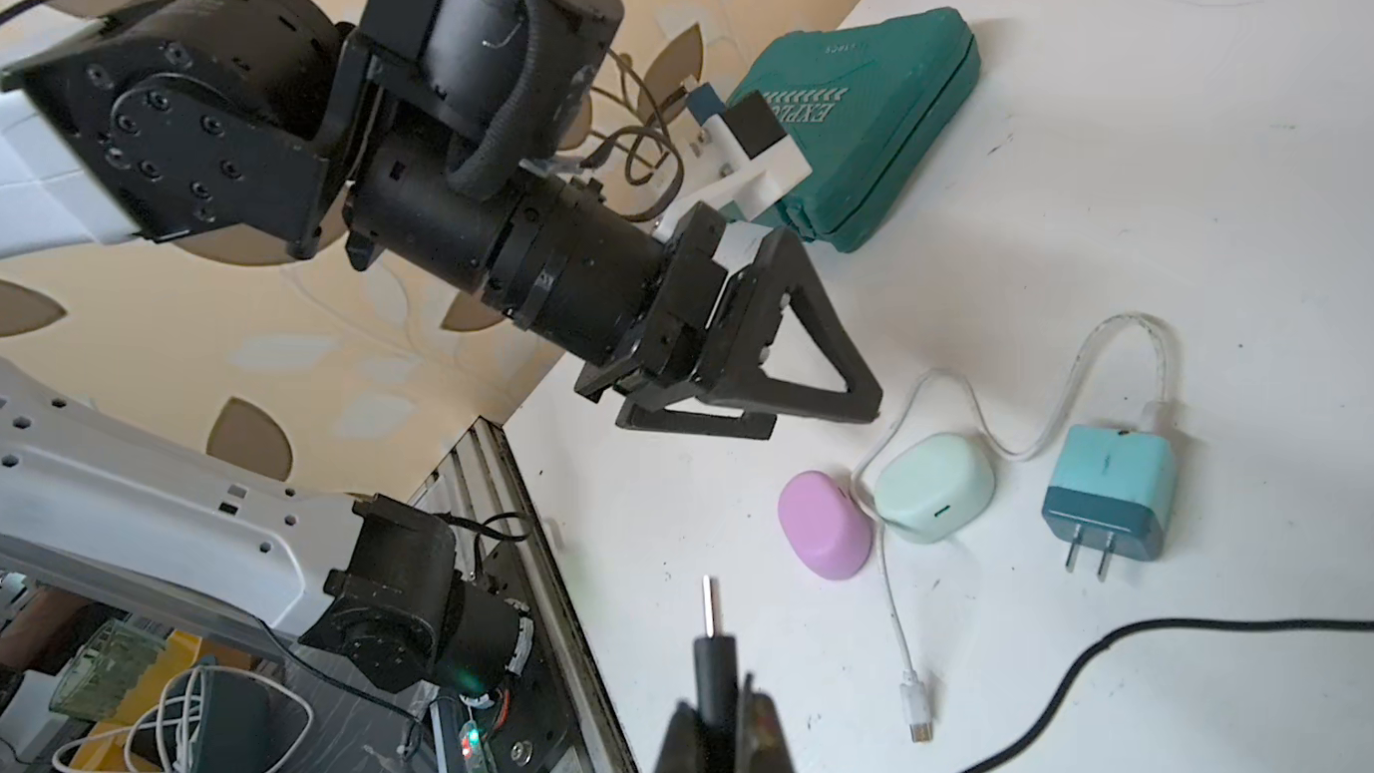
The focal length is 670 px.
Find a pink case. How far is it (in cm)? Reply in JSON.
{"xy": [830, 534], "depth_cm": 35.4}
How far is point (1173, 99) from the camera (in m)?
0.396
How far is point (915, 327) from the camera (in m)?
0.426
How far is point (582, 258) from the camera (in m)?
0.257
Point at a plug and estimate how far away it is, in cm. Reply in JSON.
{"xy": [1109, 492], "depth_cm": 27.5}
